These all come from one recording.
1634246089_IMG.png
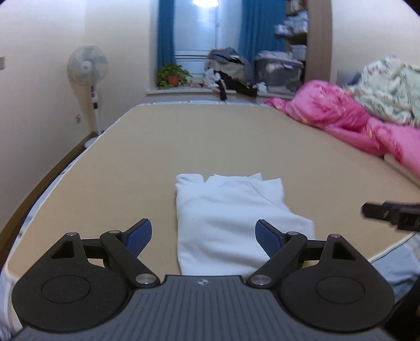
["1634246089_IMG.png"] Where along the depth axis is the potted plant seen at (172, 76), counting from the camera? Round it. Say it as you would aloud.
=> two hundred fifty-three centimetres
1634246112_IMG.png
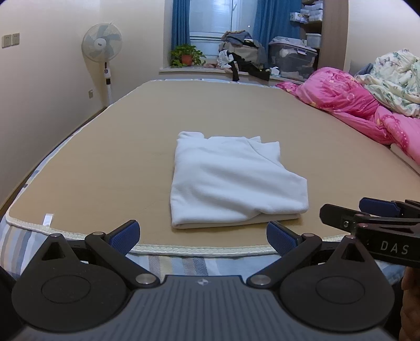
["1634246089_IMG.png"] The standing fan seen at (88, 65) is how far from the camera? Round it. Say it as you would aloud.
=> one hundred sixty-seven centimetres
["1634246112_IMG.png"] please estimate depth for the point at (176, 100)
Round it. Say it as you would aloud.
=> one hundred one centimetres
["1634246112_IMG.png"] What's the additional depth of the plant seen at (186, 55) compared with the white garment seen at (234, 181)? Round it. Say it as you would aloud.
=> two hundred eight centimetres
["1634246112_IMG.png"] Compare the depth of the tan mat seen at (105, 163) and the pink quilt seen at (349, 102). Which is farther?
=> the pink quilt
